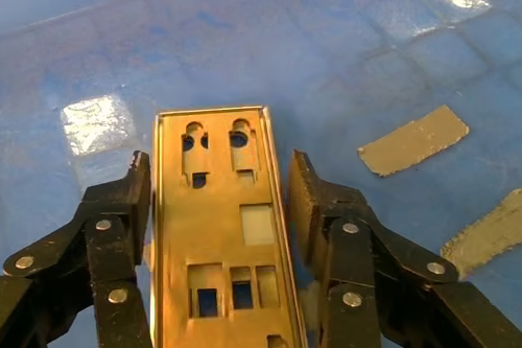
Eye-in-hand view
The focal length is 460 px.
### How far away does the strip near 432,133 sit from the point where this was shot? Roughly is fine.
around 196 millimeters

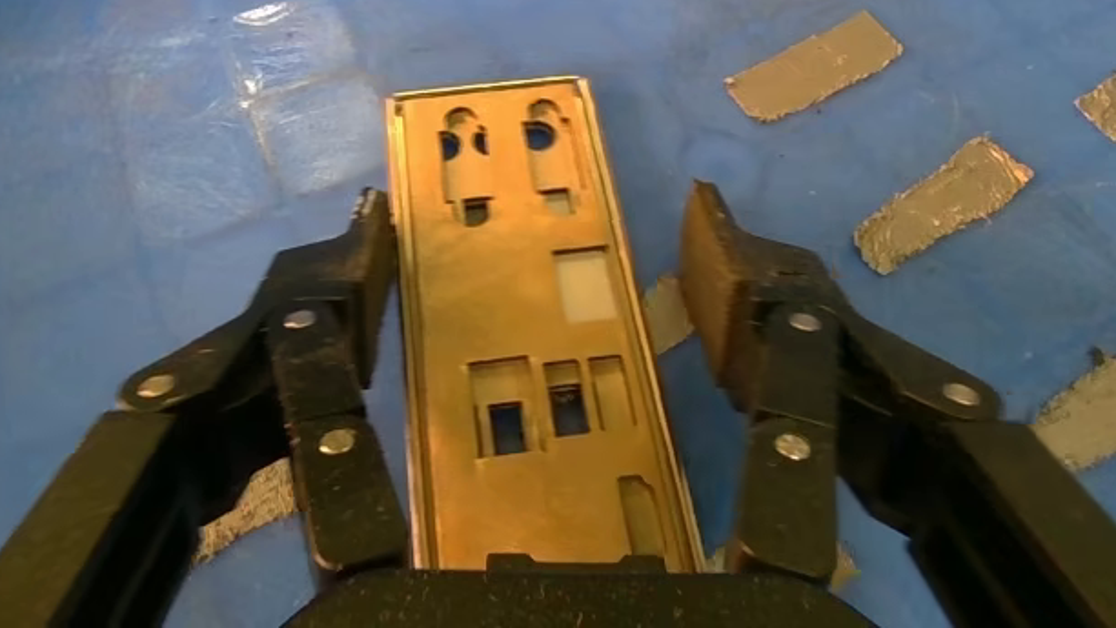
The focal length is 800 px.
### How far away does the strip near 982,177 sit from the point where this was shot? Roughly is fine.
around 187 millimeters

